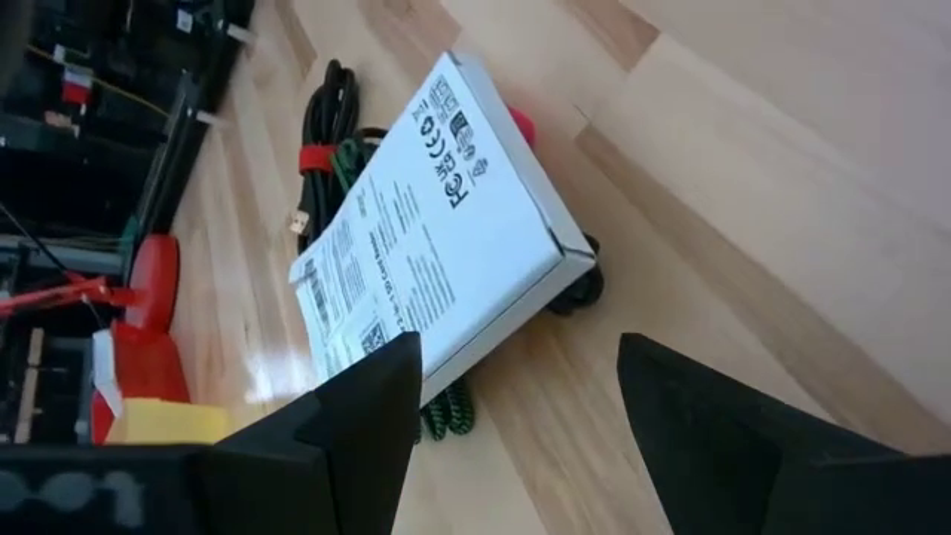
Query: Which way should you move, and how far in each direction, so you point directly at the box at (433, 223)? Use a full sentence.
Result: The horizontal and vertical correction to target the box is 0.9 inches to the left and 0.8 inches up.
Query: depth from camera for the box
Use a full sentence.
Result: The estimated depth of the box from the camera is 5.6 inches.
